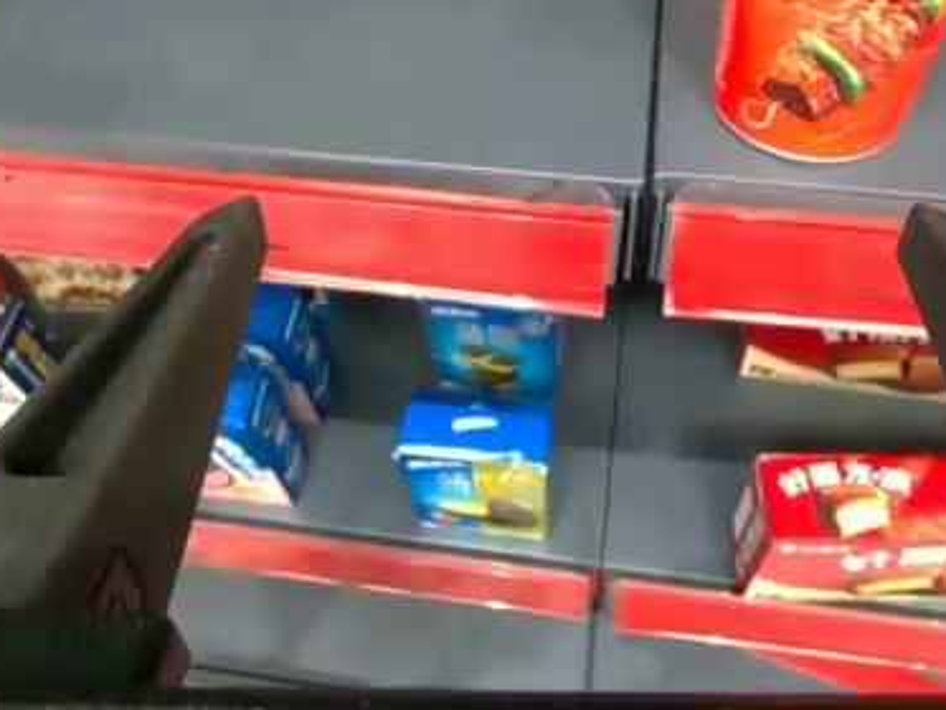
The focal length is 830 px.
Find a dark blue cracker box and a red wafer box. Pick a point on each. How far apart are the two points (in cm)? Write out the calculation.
Dark blue cracker box: pixel (473, 442), depth ≈ 48.2 cm
Red wafer box: pixel (863, 523), depth ≈ 46.0 cm
Offset in the image plane ≈ 22.3 cm
Depth offset = 48.2 − 46.0 = 2.2 cm
Total distance = √(offset in the image plane² + depth offset²) = √(22.3² + 2.2²) = 22.4 cm
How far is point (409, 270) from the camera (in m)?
0.282
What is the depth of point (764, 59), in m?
0.242
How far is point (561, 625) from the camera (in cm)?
57.9
